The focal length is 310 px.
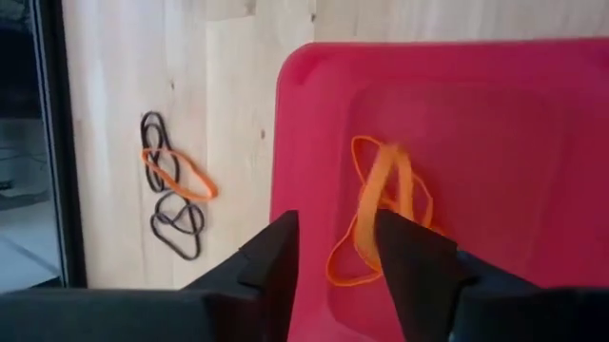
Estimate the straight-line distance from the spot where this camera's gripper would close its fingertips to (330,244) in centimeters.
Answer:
10.3

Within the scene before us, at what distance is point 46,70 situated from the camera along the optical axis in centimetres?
32.1

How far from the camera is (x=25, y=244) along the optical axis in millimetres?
2575

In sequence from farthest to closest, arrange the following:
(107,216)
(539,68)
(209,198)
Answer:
(107,216)
(209,198)
(539,68)

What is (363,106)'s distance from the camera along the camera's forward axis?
18.7 cm

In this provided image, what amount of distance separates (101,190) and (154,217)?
90mm

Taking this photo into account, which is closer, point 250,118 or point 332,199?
point 332,199

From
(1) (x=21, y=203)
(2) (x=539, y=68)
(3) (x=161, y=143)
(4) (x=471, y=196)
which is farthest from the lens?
(1) (x=21, y=203)

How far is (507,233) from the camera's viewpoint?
16.1 cm

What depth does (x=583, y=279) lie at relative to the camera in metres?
0.15

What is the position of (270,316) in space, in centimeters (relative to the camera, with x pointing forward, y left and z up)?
(6.7, 0.8, -3.1)

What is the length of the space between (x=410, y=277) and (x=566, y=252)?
4.96 inches

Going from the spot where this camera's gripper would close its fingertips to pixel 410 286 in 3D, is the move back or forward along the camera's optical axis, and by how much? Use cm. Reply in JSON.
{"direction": "back", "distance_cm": 3.3}

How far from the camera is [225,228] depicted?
0.26m

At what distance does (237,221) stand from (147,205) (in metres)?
0.12

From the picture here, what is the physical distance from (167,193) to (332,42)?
0.20m

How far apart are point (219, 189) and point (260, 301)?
206mm

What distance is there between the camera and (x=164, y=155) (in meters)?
0.28

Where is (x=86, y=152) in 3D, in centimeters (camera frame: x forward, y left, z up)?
(34.0, 24.6, 2.4)

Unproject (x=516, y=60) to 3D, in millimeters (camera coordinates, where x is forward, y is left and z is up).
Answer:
(148, -102, 55)

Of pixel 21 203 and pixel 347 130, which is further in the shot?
pixel 21 203

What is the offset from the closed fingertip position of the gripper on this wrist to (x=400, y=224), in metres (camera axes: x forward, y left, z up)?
(-0.020, -0.017, 0.004)

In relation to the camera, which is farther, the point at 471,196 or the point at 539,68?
the point at 471,196

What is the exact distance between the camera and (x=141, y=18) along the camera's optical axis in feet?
0.88

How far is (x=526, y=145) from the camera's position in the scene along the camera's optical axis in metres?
0.15

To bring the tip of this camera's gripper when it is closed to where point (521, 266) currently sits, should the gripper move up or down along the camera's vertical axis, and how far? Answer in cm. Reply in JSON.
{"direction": "down", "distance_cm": 2.9}

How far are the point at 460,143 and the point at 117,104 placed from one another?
12.02 inches
